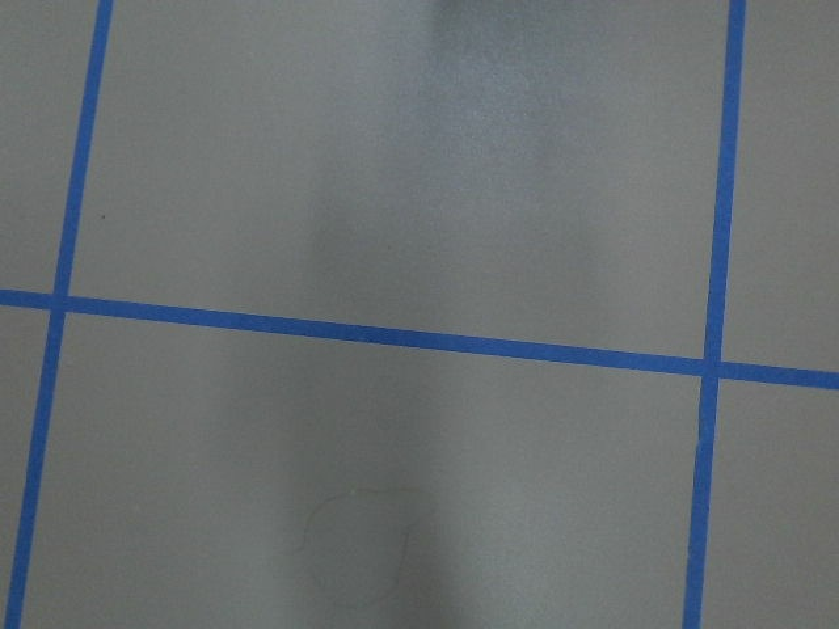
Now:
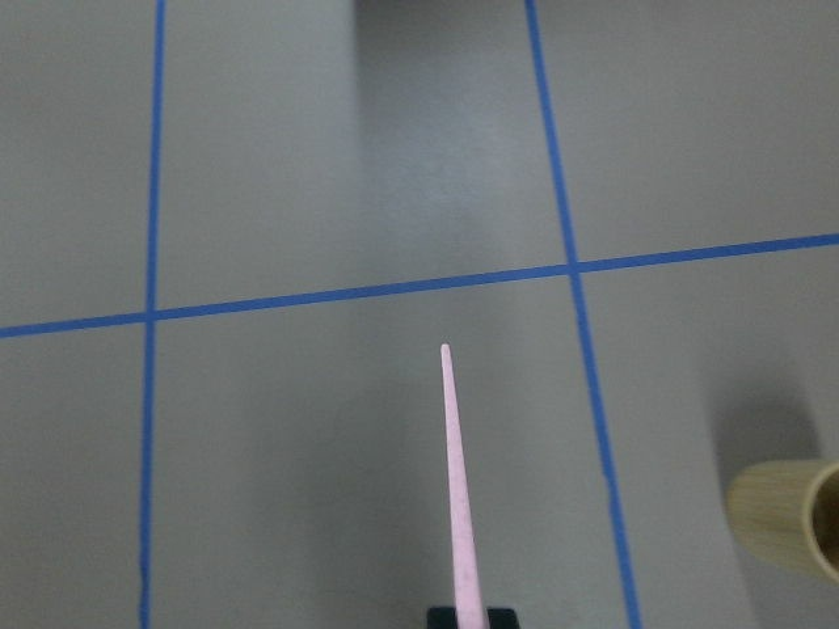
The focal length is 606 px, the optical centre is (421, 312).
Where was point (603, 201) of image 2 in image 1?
[782, 270]
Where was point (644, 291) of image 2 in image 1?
[808, 428]
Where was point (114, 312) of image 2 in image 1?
[6, 284]
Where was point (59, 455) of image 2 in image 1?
out of view
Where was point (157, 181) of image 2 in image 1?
[96, 84]
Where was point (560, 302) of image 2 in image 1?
[678, 417]
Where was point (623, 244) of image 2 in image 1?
[795, 347]
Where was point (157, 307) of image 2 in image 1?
[71, 290]
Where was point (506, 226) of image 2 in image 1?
[623, 277]
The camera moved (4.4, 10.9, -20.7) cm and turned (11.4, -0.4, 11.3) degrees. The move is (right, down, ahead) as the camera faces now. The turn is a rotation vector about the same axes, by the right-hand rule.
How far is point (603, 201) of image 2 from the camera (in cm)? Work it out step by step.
Match in image 1: (782, 270)
Lens distortion: small
Without the rotation = (782, 270) rotated by (-11.4, 0.4, -11.3) degrees = (782, 320)
Shift in x = 782 - 603 = 179 px
Pixels from centre = 782 - 421 = 361 px
Depth = (focal length * move right - pixels from centre * move ahead) / shift = (606 * 4.4 - 361 * (-20.7)) / 179 = (2666.4 - (-7472.7)) / 179 = 10139.1 / 179 = 56.6 cm
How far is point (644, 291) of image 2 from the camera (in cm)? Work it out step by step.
Match in image 1: (808, 428)
Lens distortion: small
Without the rotation = (808, 428) rotated by (-11.4, 0.4, -11.3) degrees = (861, 474)
Shift in x = 861 - 644 = 217 px
Pixels from centre = 861 - 421 = 440 px
Depth = (focal length * move right - pixels from centre * move ahead) / shift = (606 * 4.4 - 440 * (-20.7)) / 217 = (2666.4 - (-9108)) / 217 = 11774.4 / 217 = 54.3 cm
